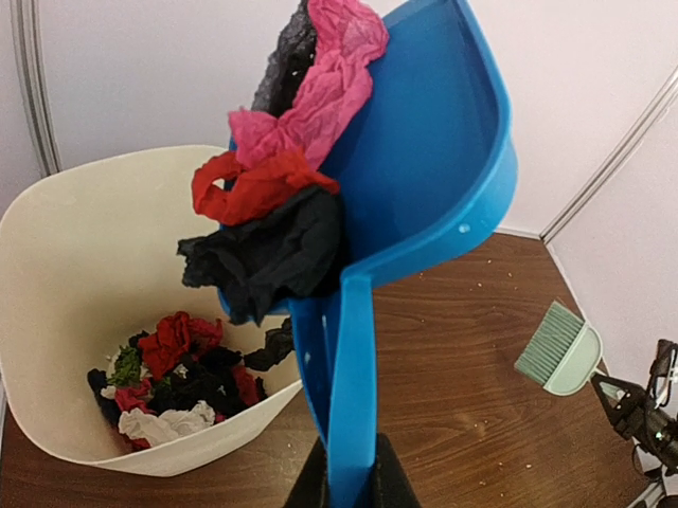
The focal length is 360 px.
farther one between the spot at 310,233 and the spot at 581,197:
The spot at 581,197
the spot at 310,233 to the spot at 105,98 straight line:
21.8 inches
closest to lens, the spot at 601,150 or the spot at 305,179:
The spot at 305,179
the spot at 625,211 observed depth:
27.4 inches
